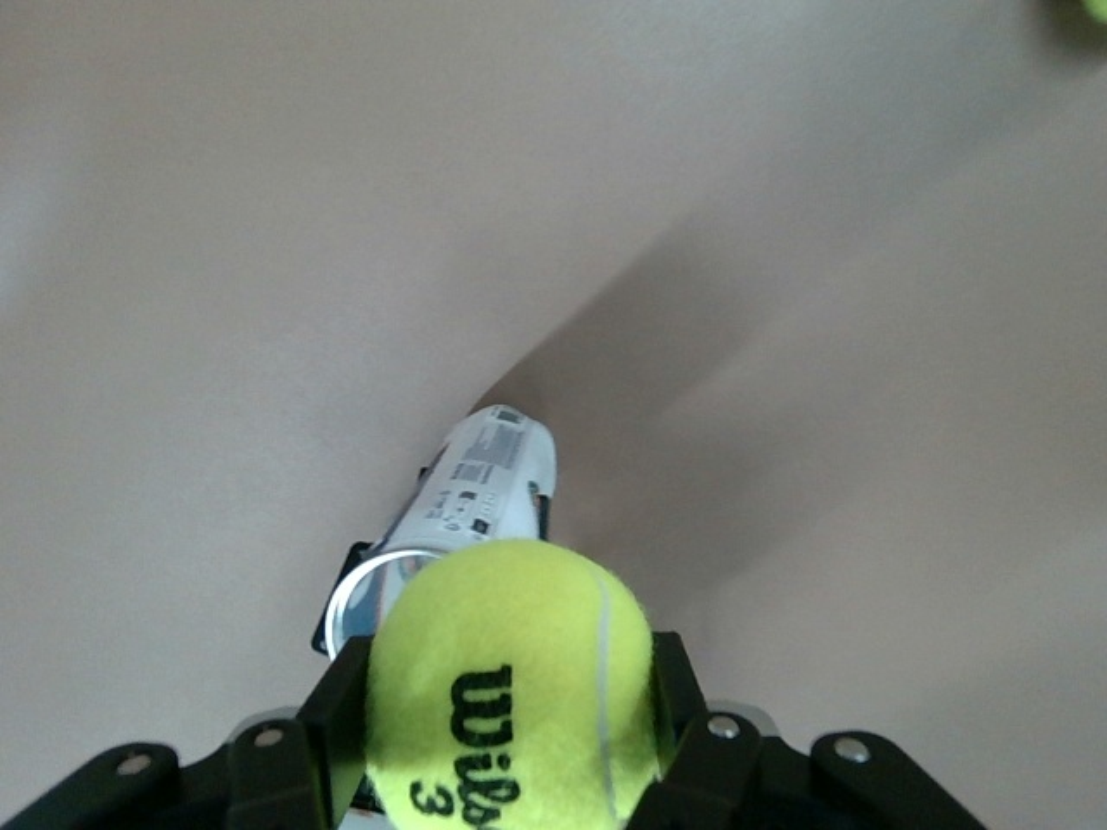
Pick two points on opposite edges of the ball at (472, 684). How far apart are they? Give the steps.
Physical span ≈ 5.7 cm
Endpoints: (369, 684), (649, 684)
Span in pixels = 649 - 369 = 280 px
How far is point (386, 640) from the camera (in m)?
0.139
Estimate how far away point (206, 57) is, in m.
0.364
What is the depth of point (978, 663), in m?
0.476
